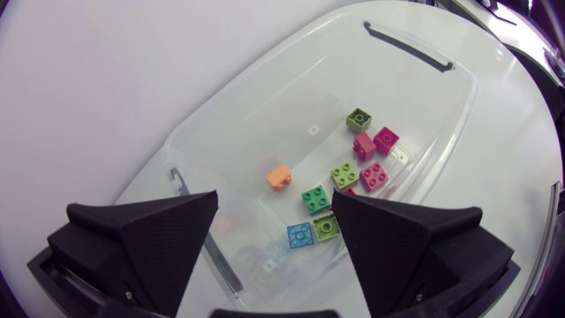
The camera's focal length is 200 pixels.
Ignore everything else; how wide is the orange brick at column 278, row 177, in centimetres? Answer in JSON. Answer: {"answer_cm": 3.5}
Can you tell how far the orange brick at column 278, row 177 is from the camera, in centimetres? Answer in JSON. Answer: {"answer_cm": 27.9}
